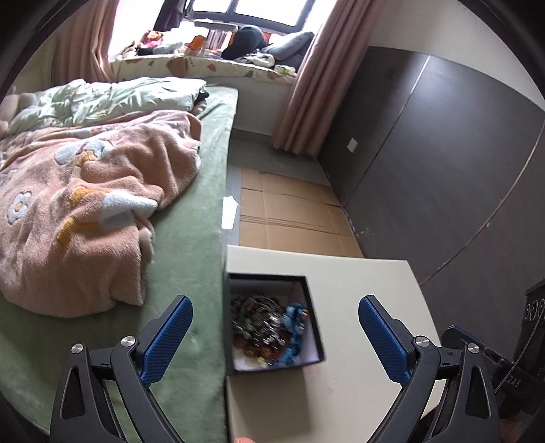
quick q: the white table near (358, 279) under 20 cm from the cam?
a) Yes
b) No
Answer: b
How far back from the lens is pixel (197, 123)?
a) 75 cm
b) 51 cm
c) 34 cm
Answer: b
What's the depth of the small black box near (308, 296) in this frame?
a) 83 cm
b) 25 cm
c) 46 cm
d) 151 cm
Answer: b
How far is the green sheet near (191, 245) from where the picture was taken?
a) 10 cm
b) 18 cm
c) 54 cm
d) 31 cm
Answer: d
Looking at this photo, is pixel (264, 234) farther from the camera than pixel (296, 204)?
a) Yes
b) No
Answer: b
